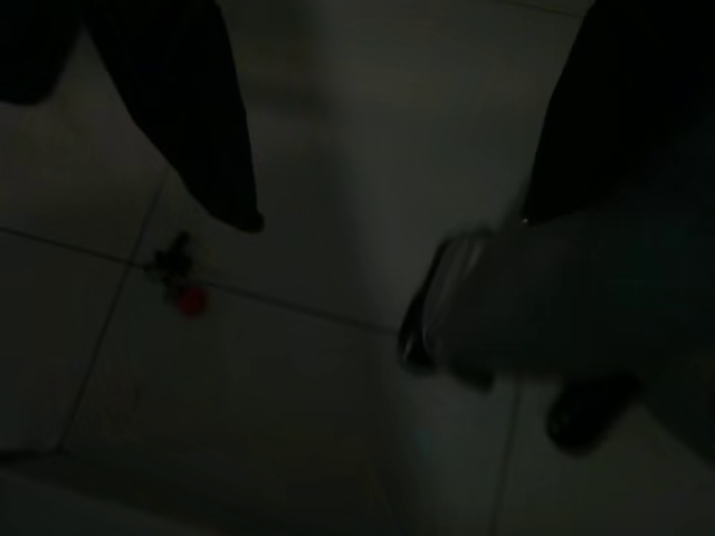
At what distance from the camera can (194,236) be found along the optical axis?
0.631 meters

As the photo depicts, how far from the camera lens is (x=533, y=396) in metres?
0.575

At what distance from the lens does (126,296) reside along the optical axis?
2.021 feet

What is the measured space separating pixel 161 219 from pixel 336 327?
302mm

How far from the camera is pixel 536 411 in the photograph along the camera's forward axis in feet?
1.874

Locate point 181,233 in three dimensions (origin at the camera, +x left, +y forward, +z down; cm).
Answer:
(25.2, 62.9, -5.8)

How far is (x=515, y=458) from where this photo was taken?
0.558 metres

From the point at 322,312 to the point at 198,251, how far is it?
19.8 centimetres

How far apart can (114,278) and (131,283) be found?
0.027 metres

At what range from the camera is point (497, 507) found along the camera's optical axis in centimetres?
54.8

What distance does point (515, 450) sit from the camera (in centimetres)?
56.1

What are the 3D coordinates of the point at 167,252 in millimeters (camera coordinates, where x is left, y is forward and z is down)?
(271, 626, -31)

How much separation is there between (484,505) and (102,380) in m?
0.528

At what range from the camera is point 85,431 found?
0.583 metres

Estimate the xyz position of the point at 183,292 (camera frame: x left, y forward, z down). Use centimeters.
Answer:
(23.6, 59.8, 2.3)

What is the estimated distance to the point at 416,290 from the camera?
0.604 m
